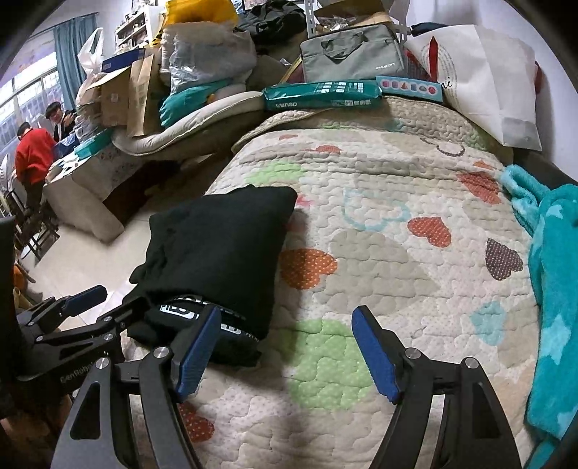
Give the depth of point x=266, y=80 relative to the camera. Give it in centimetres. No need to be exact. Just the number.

69

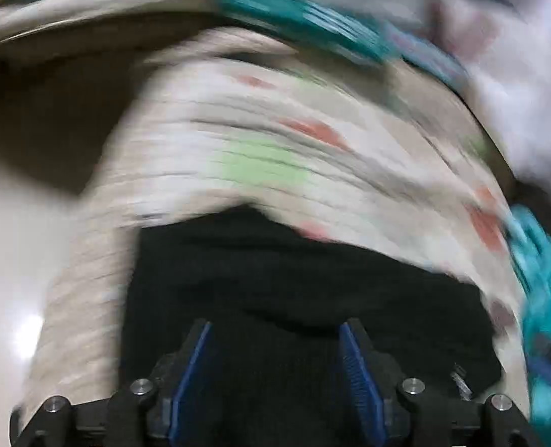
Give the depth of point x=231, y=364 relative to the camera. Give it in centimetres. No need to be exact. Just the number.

18

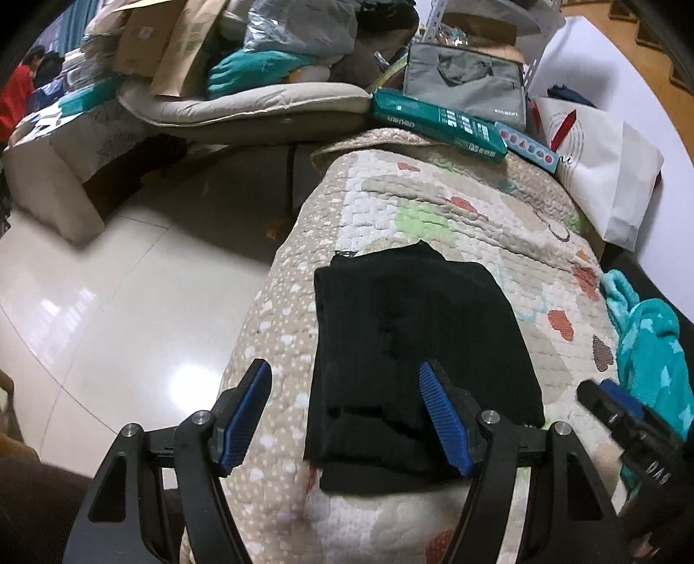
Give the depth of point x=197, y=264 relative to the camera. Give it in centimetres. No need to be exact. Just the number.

66

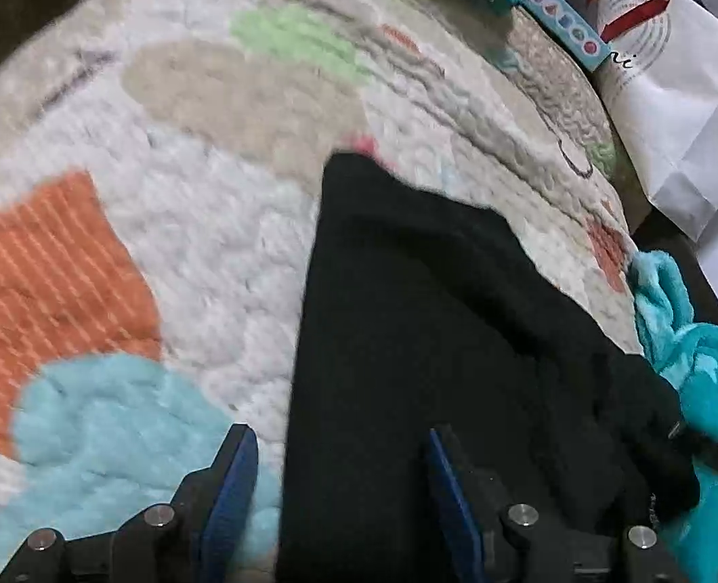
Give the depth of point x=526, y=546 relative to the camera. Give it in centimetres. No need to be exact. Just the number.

6

